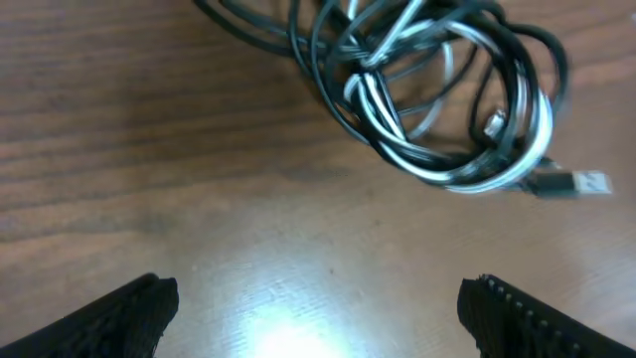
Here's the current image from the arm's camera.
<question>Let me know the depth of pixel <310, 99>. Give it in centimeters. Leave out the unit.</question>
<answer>19.2</answer>
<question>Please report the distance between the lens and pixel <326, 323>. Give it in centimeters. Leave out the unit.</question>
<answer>19.0</answer>
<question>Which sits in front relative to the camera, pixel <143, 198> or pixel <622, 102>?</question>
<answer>pixel <143, 198></answer>
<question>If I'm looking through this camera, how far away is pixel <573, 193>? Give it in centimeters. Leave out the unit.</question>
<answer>15.9</answer>
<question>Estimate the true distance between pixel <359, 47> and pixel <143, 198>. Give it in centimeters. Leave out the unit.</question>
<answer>13.8</answer>
